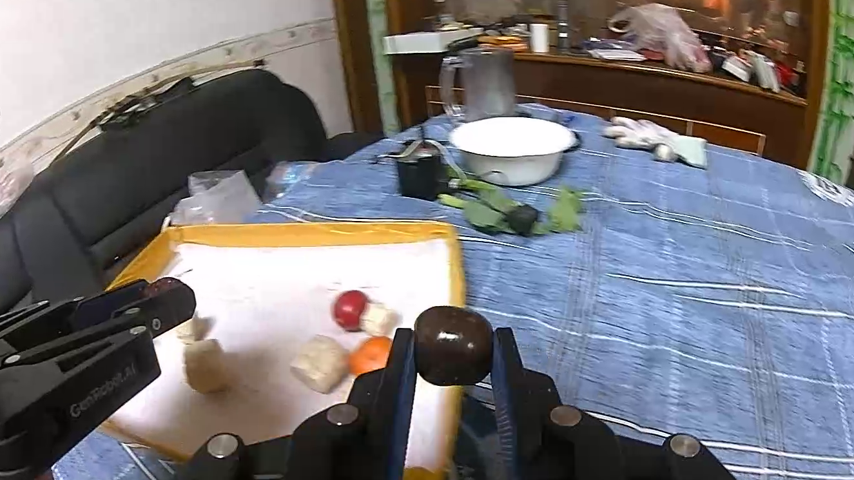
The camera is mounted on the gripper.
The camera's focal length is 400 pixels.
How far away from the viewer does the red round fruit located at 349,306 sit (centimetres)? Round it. 28 cm, roughly.
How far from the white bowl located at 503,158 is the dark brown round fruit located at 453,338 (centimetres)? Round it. Around 34 cm.
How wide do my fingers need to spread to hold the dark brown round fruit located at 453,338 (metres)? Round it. 0.02 m, roughly.
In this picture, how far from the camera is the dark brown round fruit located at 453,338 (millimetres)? Roughly 111 mm.
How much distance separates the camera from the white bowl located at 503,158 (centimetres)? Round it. The white bowl located at 503,158 sits about 42 cm away.
